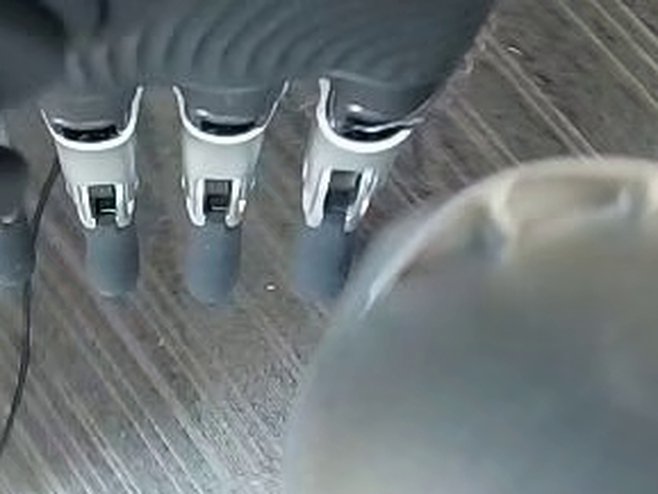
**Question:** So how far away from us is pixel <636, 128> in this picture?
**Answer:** About 0.624 meters.

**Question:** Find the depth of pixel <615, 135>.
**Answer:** About 0.625 meters.

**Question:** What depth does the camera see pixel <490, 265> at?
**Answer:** About 0.185 meters.

